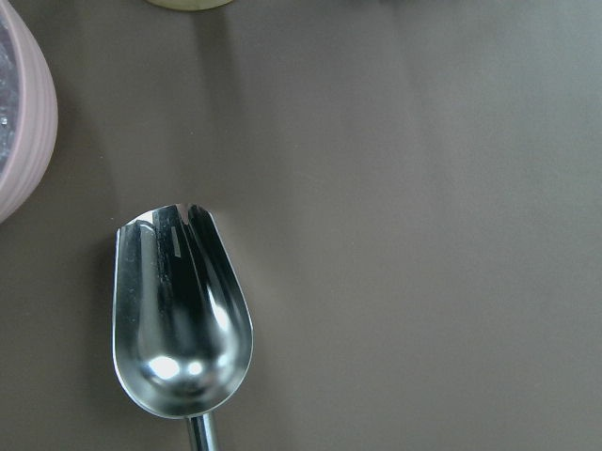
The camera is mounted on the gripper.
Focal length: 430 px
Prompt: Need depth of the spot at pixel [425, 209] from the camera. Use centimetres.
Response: 33.3 centimetres

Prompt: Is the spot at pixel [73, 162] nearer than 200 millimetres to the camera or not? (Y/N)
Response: N

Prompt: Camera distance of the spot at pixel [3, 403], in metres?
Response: 0.338 metres

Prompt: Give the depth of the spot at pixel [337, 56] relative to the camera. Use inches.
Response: 13.0 inches

